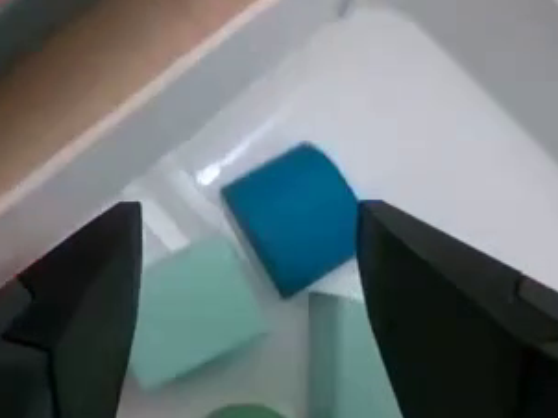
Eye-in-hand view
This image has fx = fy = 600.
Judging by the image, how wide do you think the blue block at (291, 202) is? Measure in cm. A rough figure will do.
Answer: 3 centimetres.
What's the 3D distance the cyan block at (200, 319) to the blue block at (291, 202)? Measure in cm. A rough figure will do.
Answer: 4 centimetres.
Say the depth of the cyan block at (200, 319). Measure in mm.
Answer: 153 millimetres.
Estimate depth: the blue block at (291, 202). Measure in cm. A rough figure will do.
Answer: 17 centimetres.
